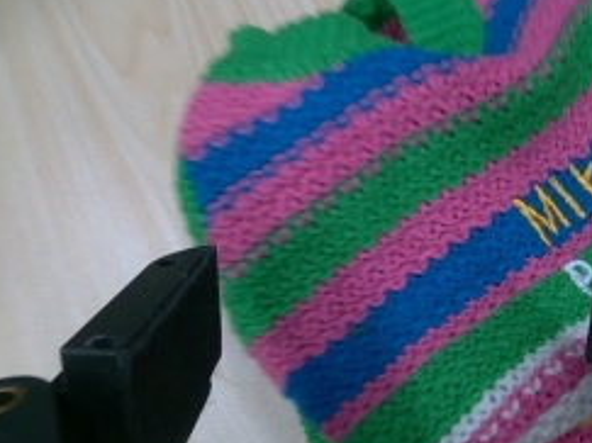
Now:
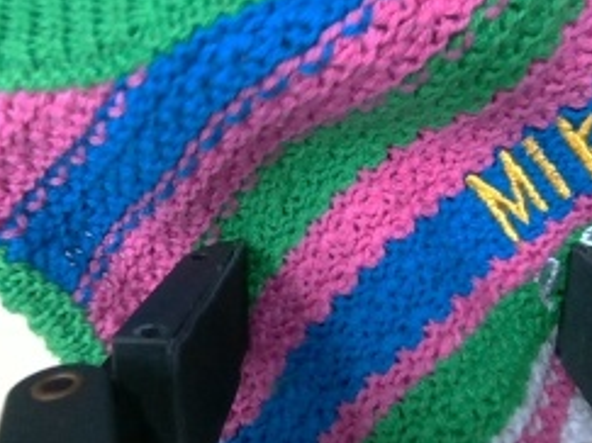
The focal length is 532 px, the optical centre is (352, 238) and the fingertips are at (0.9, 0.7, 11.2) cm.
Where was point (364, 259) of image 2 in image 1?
[434, 253]
